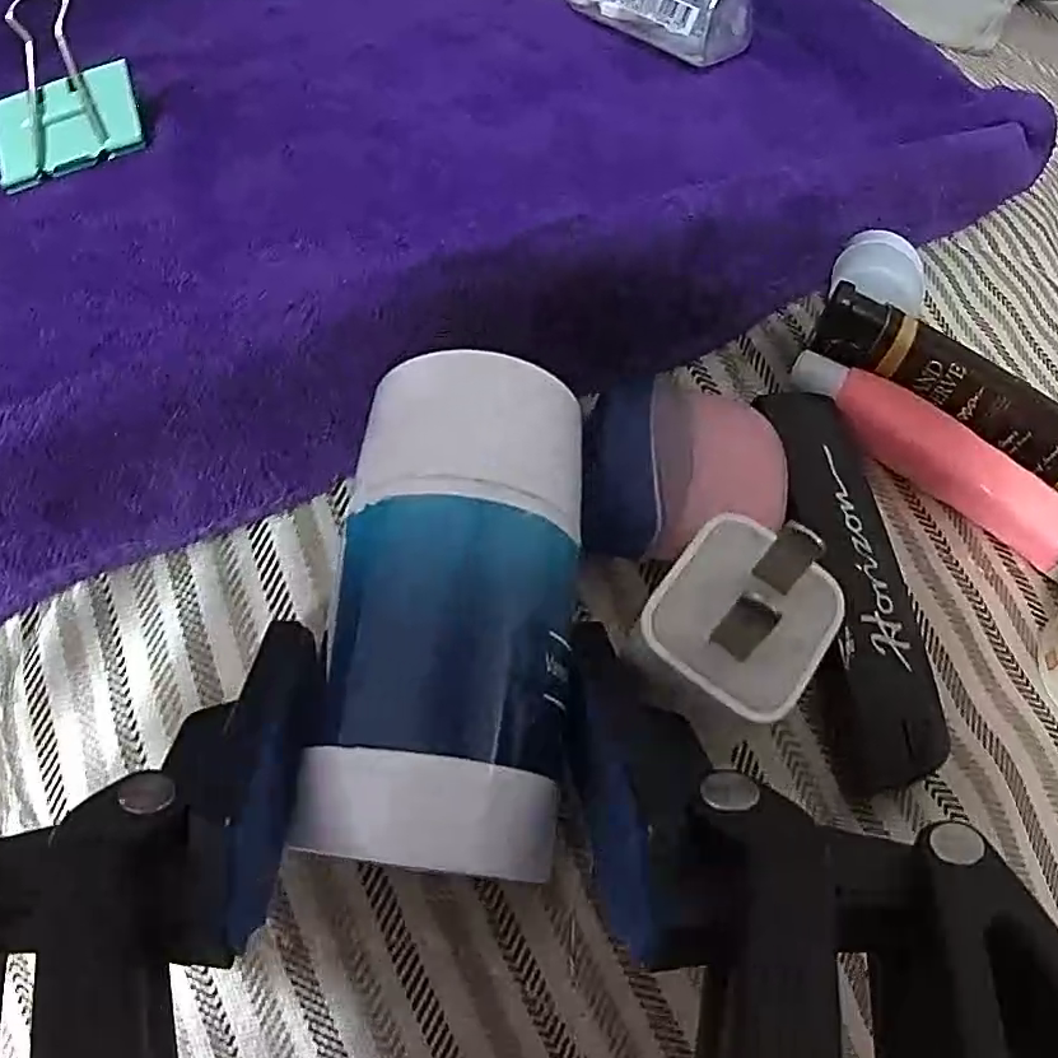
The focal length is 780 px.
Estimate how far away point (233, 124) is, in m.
0.197
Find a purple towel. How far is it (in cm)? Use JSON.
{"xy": [414, 122], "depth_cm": 19.7}
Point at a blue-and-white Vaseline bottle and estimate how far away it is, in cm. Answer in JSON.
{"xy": [448, 667], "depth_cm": 9.3}
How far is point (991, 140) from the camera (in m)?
0.158
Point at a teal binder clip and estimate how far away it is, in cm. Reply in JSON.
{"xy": [60, 127], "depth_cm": 18.1}
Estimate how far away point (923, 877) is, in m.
0.060
